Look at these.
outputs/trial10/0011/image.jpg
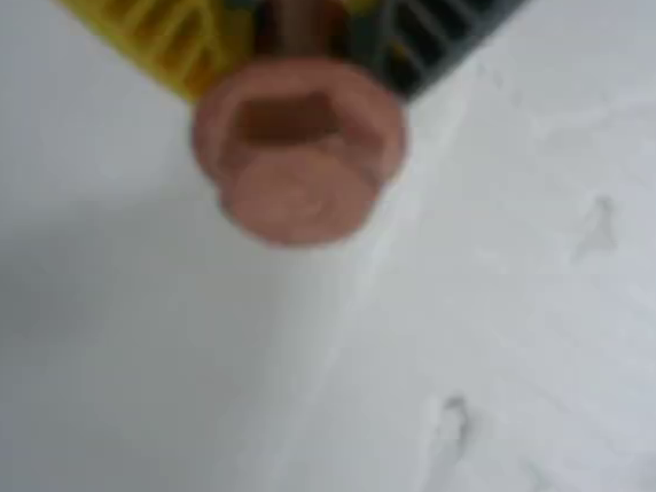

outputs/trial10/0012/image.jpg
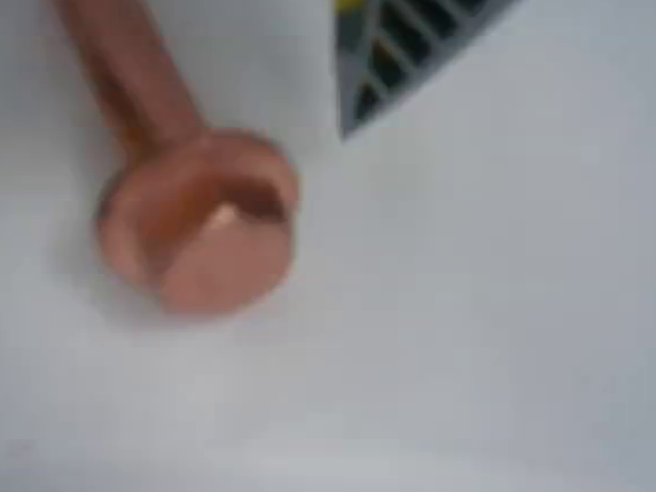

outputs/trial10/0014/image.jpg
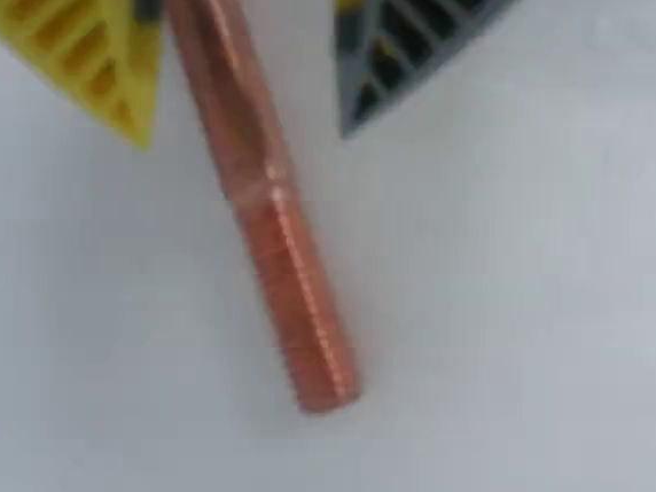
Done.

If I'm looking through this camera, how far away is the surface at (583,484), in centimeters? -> The image puts the surface at (583,484) at a depth of 15.9 cm.
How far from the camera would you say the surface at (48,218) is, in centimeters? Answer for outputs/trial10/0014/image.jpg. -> From the lens, the surface at (48,218) is about 16.7 cm away.
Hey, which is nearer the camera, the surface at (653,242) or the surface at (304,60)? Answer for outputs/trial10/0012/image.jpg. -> For the surface at (653,242) versus the surface at (304,60), closer to the camera is the surface at (304,60).
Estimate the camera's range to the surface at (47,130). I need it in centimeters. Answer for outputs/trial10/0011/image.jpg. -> The distance between the camera and the surface at (47,130) comes out to 15.1 cm.
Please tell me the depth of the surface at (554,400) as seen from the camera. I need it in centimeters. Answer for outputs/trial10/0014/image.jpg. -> Measured from the camera, the surface at (554,400) is 16.4 cm away.
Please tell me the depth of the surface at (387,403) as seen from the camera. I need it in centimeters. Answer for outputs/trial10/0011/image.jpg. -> The distance from the camera to the surface at (387,403) is 17.4 cm.
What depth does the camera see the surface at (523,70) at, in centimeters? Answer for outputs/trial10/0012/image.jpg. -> From the lens, the surface at (523,70) is about 12.8 cm away.
